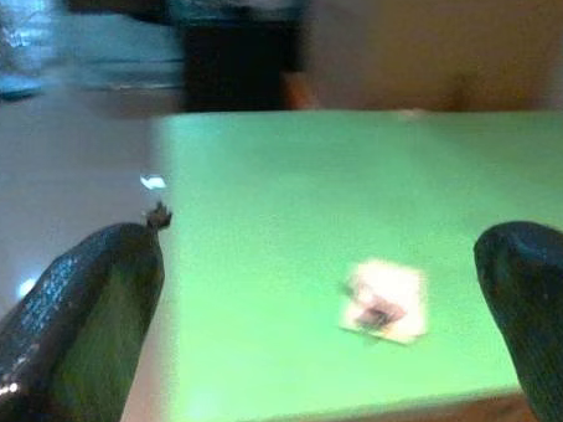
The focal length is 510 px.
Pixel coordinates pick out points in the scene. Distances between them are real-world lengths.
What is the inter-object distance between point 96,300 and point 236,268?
336 mm

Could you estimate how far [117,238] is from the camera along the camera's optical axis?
87 mm

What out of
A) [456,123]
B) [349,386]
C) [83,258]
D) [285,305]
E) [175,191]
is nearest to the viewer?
[83,258]

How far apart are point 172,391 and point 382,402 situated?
0.127 meters

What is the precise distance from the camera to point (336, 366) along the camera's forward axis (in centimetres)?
32.9

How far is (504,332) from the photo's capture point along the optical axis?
93mm

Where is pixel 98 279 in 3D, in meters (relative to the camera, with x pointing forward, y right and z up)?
(0.076, -0.027, -0.010)

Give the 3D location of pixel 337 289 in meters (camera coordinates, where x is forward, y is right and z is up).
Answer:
(0.392, 0.044, -0.062)

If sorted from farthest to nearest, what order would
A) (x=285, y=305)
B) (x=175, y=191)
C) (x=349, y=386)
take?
(x=175, y=191) > (x=285, y=305) > (x=349, y=386)

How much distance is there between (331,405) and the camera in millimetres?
304

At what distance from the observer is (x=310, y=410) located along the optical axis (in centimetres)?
30.1

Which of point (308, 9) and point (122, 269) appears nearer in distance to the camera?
point (122, 269)

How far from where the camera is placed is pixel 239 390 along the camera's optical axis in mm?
310

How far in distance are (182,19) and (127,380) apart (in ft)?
3.290

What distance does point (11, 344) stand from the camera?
6.2cm

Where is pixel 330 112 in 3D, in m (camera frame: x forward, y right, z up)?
(0.731, 0.071, 0.142)

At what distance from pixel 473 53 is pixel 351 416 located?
63.7 centimetres

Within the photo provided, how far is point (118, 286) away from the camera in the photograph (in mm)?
80

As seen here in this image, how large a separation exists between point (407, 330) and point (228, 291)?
0.438 ft

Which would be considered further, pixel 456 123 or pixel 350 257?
pixel 456 123

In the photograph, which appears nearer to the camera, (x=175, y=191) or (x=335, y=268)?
(x=335, y=268)

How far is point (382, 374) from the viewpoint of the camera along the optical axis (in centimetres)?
32.7

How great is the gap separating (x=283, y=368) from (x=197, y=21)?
829mm
